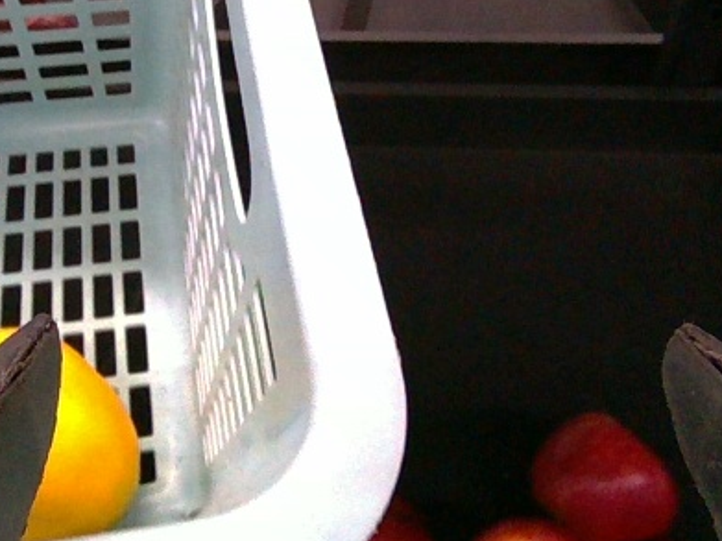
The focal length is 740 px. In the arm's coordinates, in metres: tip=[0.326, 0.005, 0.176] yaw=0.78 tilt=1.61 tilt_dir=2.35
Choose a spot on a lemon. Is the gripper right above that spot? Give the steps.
Lemon: at (85, 495)
Where the gripper would land: (357, 524)
Gap right in the picture: about -0.082 m
Gap up in the picture: about 0.084 m
Picture right, in the arm's axes = (cos(yaw), sin(yaw)) = (cos(0.78), sin(0.78)) = (0.711, 0.703)
Picture up, in the arm's axes = (-sin(yaw), cos(yaw)) = (-0.703, 0.711)
Move = gap right * picture right + gap up * picture up = -0.082 * (0.711, 0.703) + 0.084 * (-0.703, 0.711) = (-0.117, 0.002) m
New position = tip + move = (0.326, 0.005) + (-0.117, 0.002) = (0.209, 0.007) m
Length of the move = sqrt((-0.117)^2 + 0.002^2) = 0.117 m
Lined up (within 0.02 m)? 0.117 >= 0.02, so no
